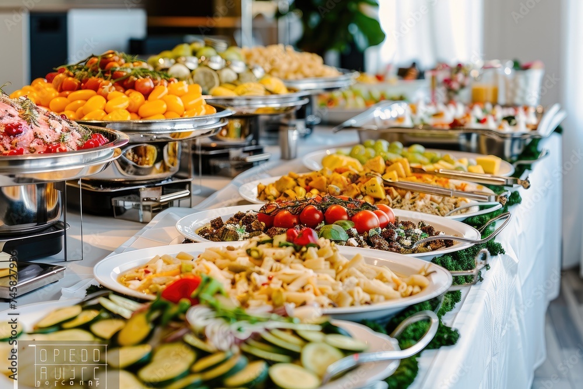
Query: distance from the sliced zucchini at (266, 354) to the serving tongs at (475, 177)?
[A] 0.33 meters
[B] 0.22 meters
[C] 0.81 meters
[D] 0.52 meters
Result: C
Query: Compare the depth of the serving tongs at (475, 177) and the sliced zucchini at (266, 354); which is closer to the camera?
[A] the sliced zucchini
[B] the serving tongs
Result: A
